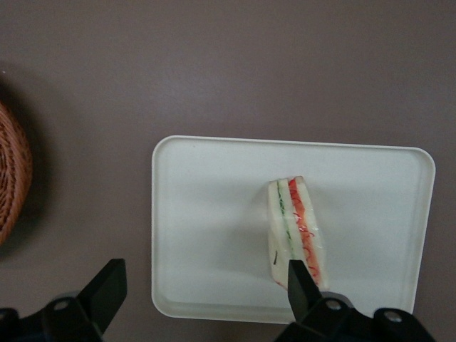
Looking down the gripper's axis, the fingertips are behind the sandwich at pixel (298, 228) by 15 centimeters.
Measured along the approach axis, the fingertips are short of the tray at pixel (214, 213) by 22 centimeters.
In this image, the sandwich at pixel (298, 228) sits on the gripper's right.
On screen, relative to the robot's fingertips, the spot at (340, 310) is lower.
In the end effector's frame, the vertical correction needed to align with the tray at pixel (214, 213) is 4 centimeters down.
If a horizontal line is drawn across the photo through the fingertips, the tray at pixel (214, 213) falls above it.
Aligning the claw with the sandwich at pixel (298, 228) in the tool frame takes 9 centimeters to the right and 4 centimeters down.
